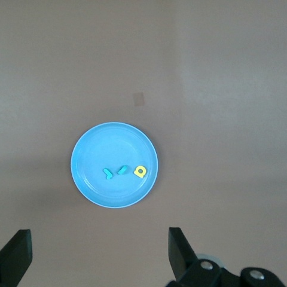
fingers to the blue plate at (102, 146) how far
0.383 m

